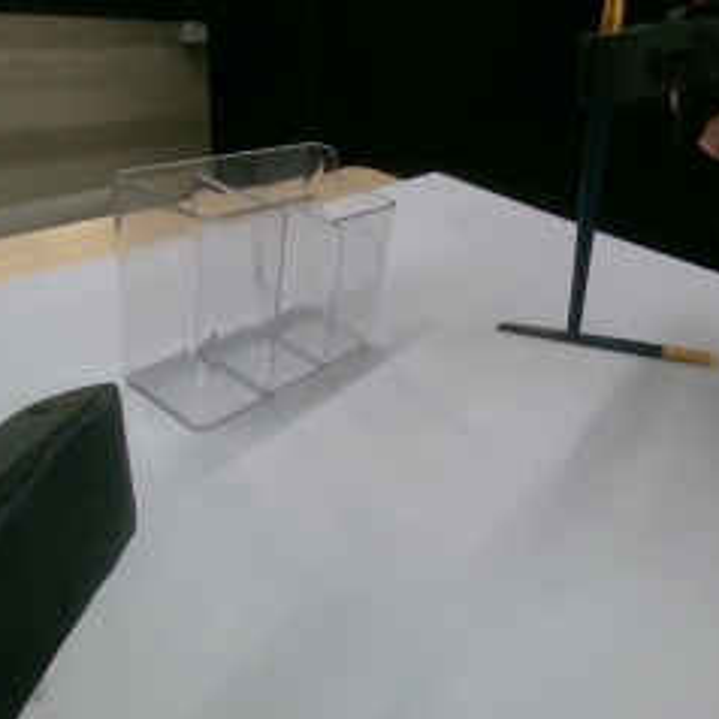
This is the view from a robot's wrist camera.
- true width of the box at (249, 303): 0.129 m.
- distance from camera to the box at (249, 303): 0.280 m.
